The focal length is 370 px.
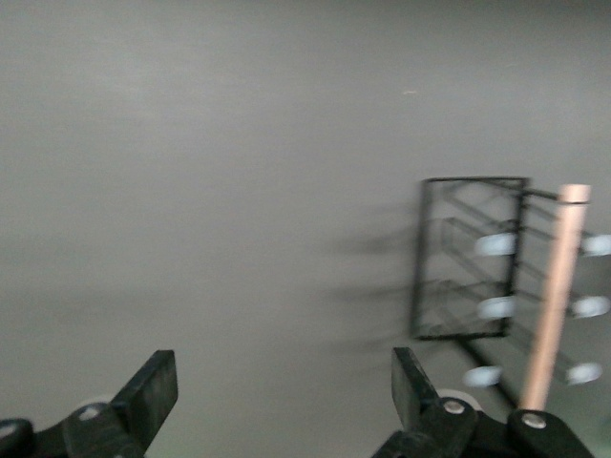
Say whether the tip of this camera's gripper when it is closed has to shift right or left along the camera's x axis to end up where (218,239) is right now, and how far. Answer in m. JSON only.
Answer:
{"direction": "left", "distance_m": 0.108}

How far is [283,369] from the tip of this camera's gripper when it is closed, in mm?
392

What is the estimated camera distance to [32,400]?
524mm

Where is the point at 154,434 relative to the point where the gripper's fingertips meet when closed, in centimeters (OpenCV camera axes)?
(-4.4, 0.9, -3.5)

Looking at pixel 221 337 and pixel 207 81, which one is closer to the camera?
pixel 207 81

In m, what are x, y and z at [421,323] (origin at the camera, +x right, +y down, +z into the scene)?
(0.161, 0.129, 0.526)

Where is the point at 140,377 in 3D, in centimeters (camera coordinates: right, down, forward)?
(-5.7, 4.9, 12.5)

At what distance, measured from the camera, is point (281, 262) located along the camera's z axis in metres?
0.50

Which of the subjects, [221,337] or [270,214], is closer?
[270,214]

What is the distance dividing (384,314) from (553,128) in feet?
1.08

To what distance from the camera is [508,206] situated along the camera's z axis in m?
0.49

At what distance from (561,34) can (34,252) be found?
718 mm

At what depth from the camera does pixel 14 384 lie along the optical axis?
1.697 feet

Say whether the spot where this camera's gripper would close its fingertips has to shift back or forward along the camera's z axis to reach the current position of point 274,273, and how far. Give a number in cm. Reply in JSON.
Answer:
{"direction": "forward", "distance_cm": 33.5}

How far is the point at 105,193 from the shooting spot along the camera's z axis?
46.5cm

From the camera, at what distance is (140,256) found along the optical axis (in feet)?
1.59

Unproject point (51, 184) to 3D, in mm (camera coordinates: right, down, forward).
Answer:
(-322, -61, 459)

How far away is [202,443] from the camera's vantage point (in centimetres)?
55.3

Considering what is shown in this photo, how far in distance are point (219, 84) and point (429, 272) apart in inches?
14.39

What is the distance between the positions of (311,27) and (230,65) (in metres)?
0.11

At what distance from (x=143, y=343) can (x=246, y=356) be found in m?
0.14

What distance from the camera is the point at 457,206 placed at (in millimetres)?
490

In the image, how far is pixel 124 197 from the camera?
468 millimetres

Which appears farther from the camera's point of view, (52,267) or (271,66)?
(52,267)

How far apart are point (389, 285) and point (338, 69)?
0.948 ft
